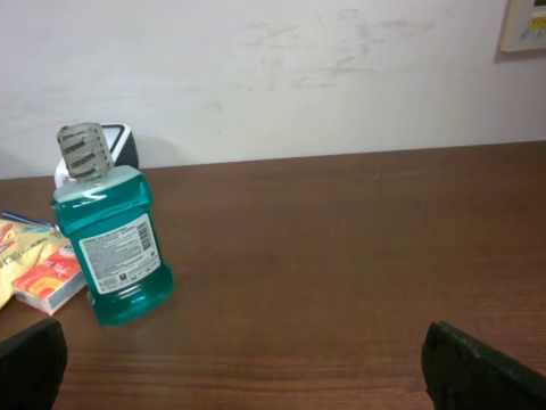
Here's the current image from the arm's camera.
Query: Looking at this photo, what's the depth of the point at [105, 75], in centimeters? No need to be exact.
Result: Roughly 55 cm.
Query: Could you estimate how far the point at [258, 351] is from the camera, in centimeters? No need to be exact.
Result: Around 29 cm.
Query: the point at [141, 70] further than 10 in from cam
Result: yes
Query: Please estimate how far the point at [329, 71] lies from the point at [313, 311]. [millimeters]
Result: 380 mm
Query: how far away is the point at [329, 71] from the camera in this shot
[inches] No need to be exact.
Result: I'd estimate 22 in.
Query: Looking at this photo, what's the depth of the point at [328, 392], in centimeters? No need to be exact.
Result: The camera is 26 cm from the point at [328, 392].
